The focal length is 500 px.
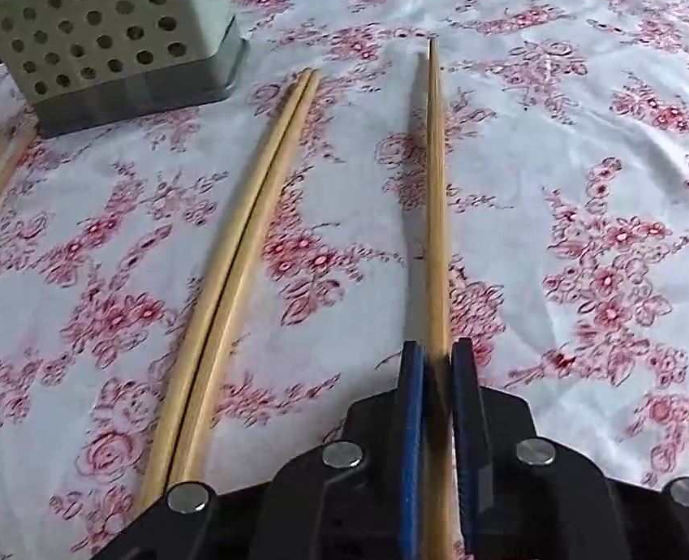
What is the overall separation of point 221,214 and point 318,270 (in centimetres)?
4.9

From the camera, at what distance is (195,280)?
0.539 feet

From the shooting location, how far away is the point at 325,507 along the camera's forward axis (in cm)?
7.2

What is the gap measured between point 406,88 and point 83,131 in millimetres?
175

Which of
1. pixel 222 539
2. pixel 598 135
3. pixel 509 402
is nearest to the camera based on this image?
pixel 222 539

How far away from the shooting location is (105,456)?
0.132 meters

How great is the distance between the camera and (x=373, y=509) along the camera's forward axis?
0.246 ft

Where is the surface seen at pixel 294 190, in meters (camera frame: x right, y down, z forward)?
(-0.019, -0.032, 0.181)

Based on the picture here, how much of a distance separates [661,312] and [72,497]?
184 millimetres

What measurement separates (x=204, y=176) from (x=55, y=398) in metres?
0.104

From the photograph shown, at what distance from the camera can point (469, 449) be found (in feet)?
0.269

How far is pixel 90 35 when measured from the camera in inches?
7.74

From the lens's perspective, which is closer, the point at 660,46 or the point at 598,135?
the point at 598,135

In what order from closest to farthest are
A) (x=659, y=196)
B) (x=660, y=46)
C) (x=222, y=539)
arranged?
(x=222, y=539) < (x=659, y=196) < (x=660, y=46)

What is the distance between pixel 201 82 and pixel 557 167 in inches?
6.59

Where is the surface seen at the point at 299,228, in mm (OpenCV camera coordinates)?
(-15, -17, 169)

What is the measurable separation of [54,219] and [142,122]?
6.7cm

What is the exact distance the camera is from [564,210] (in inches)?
6.07

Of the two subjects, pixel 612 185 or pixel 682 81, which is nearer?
pixel 612 185

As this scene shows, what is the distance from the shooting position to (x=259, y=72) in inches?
9.35

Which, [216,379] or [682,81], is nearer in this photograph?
[216,379]

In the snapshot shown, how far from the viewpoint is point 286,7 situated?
278mm

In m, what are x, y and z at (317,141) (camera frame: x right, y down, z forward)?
(-0.012, -0.055, 0.195)
